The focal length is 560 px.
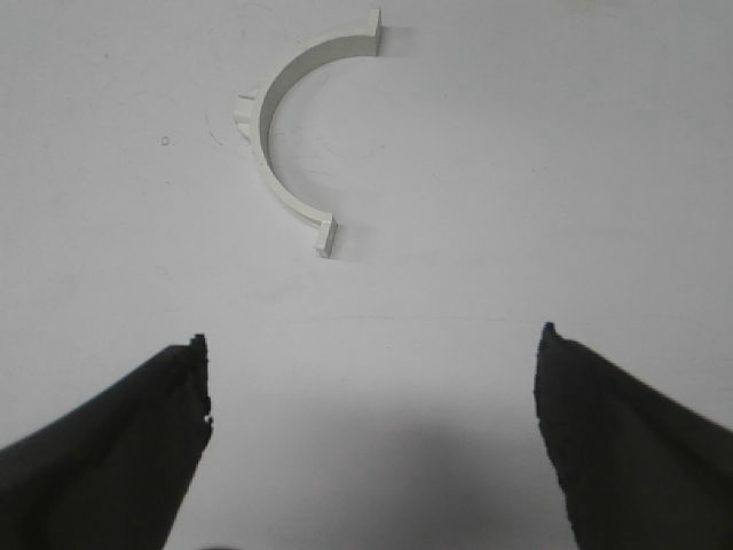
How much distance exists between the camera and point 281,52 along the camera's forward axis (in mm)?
354

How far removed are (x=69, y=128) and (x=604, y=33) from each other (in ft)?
1.087

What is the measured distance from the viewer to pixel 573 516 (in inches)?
3.97

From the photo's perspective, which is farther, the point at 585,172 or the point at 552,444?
the point at 585,172

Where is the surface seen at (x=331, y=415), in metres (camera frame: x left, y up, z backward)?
(0.019, -0.087, -0.295)

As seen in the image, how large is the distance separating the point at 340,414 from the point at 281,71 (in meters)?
0.201

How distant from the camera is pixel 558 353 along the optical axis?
0.109m

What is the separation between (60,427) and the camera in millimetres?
77

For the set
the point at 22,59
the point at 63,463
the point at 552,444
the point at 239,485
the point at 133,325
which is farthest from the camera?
the point at 22,59

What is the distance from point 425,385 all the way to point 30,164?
269 mm

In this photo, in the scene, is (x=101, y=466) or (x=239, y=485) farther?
(x=239, y=485)

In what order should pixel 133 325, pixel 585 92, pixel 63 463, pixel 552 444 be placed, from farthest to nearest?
pixel 585 92, pixel 133 325, pixel 552 444, pixel 63 463

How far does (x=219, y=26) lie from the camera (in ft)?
1.187

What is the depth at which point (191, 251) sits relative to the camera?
0.323 meters

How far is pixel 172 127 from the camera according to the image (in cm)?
34.4

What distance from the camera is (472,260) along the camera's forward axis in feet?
1.025

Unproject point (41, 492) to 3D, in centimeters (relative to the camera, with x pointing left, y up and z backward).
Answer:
(3.7, -2.8, -6.5)

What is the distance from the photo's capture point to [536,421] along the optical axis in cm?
28.8

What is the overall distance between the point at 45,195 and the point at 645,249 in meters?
0.346

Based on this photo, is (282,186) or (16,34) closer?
(282,186)

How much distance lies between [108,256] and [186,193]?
0.056m

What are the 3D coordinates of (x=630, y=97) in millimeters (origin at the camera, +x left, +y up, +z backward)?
(-154, 88, -331)

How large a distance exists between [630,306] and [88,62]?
0.355m
